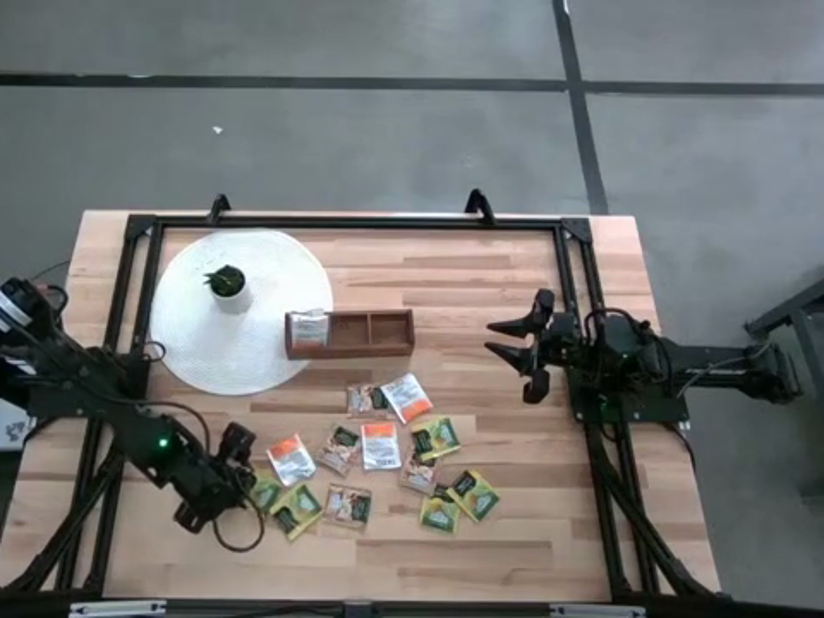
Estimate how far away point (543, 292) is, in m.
0.905
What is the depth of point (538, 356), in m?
0.869
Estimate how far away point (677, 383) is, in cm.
91.7
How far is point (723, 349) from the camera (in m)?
0.857
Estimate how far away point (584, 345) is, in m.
0.858
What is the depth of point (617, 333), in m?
0.787
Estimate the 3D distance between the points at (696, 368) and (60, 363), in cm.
90.9
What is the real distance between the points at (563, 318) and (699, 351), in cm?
23.7
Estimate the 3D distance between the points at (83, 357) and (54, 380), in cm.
4.1
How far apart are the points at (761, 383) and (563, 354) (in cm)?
34.8
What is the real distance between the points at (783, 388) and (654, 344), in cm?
21.8
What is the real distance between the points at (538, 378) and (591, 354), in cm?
10.1
